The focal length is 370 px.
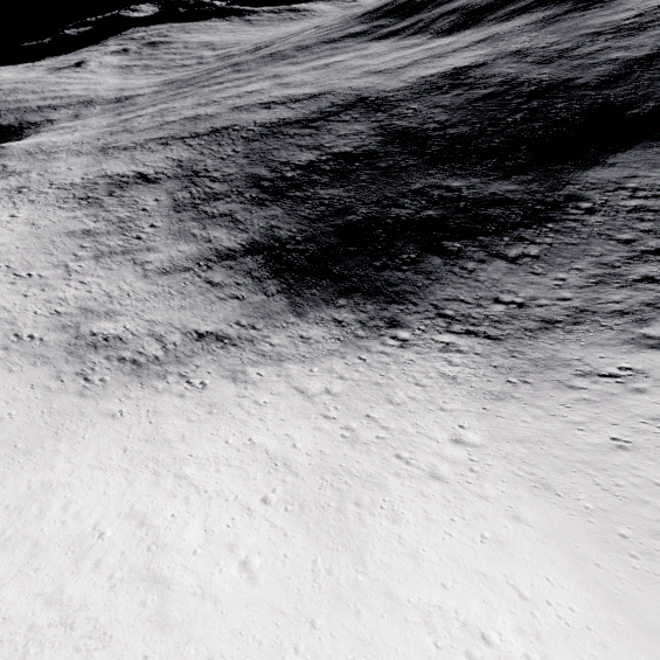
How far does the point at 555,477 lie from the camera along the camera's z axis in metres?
17.9

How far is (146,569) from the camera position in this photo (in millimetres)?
15210

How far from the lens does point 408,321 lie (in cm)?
3306

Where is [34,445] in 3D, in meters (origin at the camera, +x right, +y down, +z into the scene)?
(-18.81, 7.33, 23.39)

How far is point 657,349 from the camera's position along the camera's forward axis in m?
23.3

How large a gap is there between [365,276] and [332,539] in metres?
27.3

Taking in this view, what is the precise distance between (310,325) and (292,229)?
54.0ft

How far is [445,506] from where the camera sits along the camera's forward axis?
17.0m

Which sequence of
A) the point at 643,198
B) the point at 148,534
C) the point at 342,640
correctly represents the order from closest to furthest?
the point at 342,640 < the point at 148,534 < the point at 643,198

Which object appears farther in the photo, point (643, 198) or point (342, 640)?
point (643, 198)

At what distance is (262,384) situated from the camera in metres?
29.1

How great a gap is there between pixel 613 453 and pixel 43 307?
148 feet

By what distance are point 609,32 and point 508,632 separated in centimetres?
8649

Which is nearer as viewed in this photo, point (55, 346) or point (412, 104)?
point (55, 346)

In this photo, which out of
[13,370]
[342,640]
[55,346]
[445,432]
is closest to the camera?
[342,640]

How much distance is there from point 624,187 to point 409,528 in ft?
129

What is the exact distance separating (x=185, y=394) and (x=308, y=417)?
10.5 meters

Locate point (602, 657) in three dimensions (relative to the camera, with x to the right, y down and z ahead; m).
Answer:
(7.87, 9.46, 11.01)

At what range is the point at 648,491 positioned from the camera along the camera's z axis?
16.3 meters

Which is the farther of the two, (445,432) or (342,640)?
(445,432)

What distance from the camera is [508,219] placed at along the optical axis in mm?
38968

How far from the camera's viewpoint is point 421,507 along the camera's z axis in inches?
674

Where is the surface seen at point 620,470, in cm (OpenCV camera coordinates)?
(1340, 645, 1756)
